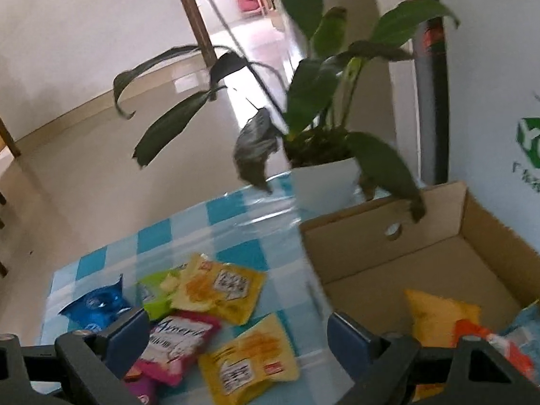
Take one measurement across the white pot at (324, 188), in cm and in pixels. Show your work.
Physical size ≈ 7.7 cm
Edges: (294, 194), (357, 183)
Size in the image = √((357 - 294)² + (194 - 183)²) = 64 px
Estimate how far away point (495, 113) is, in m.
0.324
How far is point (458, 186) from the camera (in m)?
0.311
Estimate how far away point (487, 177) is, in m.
0.390
